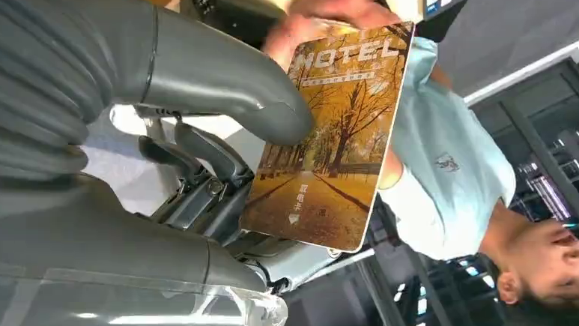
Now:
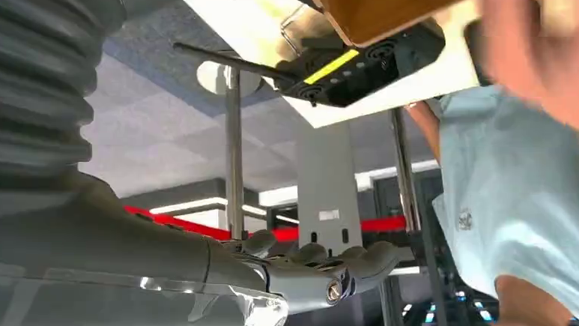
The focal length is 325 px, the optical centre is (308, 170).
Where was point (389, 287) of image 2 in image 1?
[372, 274]
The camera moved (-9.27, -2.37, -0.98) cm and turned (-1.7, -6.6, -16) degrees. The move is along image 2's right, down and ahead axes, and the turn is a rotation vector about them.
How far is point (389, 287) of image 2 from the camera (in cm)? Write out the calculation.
Same point in image 1: (372, 274)
Lens distortion: small
With the camera's turn undone = (372, 274) rotated by (1.7, 6.6, 16) degrees = (380, 285)
Shift in x = 380 - 389 = -9 px, too small to triangulate
Depth ≈ 335.0 cm
